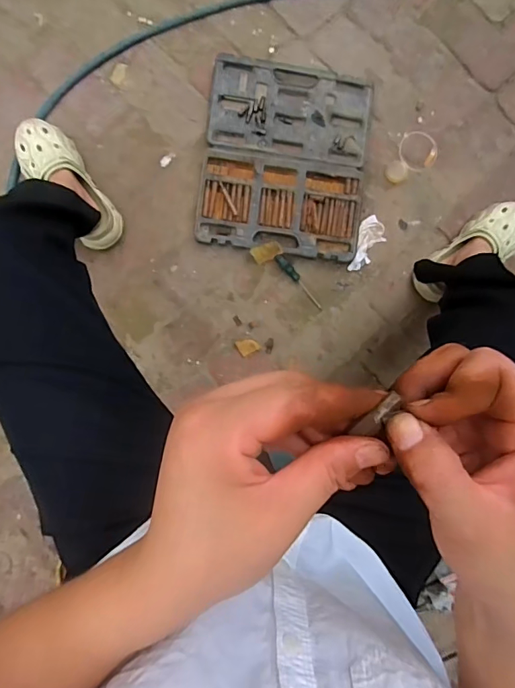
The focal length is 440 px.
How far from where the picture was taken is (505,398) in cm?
18.6

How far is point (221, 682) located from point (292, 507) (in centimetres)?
12.9

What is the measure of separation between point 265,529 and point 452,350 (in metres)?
0.120

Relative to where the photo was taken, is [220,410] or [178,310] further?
[178,310]

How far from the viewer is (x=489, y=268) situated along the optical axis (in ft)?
2.622

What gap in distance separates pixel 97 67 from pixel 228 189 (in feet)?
1.210

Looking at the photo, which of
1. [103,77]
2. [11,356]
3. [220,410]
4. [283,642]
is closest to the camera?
[220,410]

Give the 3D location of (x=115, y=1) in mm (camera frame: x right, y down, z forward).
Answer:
(-294, -710, 922)

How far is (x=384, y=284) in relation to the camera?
95.8cm

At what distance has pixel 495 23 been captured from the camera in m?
0.977

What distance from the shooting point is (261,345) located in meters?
0.936

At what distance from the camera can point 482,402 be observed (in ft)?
0.616

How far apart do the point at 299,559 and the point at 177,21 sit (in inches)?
40.53

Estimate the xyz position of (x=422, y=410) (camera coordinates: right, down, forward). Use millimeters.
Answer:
(70, 28, 189)

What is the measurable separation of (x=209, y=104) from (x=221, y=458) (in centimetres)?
93.1

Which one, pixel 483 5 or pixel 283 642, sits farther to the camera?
pixel 483 5

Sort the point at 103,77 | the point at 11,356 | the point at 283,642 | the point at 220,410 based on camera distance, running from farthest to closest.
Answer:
1. the point at 103,77
2. the point at 11,356
3. the point at 283,642
4. the point at 220,410

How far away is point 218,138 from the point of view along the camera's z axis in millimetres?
909

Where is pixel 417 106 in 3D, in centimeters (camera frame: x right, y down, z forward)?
(34.8, -51.5, 96.4)

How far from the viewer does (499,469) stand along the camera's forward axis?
0.191 metres

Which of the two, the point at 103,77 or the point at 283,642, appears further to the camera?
the point at 103,77

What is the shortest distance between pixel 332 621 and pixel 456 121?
3.343 ft

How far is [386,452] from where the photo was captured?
0.630 feet
